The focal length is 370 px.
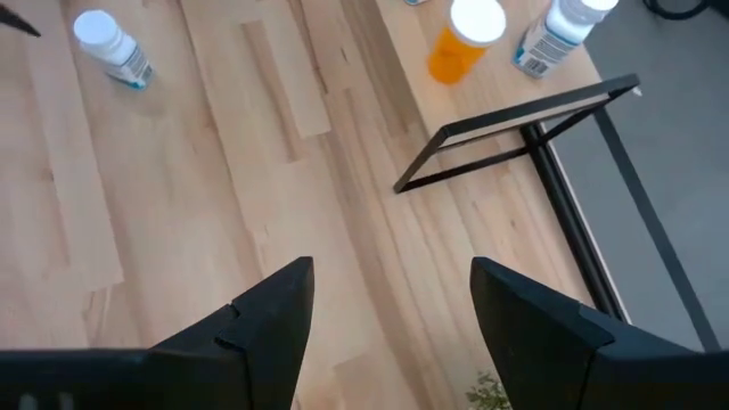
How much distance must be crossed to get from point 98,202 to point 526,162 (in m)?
0.534

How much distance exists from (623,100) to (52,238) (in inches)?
78.28

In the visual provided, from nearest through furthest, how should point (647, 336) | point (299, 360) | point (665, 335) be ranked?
point (647, 336) < point (299, 360) < point (665, 335)

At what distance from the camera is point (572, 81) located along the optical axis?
361 mm

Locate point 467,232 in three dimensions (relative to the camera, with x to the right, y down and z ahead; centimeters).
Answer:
(13.5, 3.3, 47.2)

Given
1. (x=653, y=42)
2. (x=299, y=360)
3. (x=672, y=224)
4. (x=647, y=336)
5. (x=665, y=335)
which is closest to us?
(x=647, y=336)

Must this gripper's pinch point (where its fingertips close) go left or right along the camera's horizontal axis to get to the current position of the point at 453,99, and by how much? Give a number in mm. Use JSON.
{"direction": "right", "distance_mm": 75}

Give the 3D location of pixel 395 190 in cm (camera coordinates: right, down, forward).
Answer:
(4.3, -2.0, 46.5)

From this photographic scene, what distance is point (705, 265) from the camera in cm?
150.3

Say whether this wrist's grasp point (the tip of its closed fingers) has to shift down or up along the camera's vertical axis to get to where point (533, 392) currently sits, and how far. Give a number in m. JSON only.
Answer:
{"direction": "down", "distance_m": 0.020}

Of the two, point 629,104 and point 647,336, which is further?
point 629,104

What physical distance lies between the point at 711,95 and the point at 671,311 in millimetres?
1043

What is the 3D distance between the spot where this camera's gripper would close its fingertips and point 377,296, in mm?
341

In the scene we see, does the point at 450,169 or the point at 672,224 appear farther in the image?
the point at 672,224

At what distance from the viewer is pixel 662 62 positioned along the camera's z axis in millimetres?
1695

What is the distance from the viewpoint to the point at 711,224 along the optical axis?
1550 mm

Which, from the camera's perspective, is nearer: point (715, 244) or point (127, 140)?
point (127, 140)

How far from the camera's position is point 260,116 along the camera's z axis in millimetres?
462

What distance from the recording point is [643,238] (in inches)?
58.44

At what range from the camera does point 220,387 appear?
0.168ft

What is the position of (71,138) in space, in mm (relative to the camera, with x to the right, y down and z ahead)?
(-334, -79, 421)

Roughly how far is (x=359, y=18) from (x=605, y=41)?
168.0 cm

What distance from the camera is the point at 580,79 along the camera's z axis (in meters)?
0.363

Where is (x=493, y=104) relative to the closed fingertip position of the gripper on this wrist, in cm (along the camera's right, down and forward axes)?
(11.3, -11.5, 23.6)

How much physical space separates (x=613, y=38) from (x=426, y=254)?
72.02 inches

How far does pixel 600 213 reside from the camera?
1.479m

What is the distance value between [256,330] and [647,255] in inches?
72.34
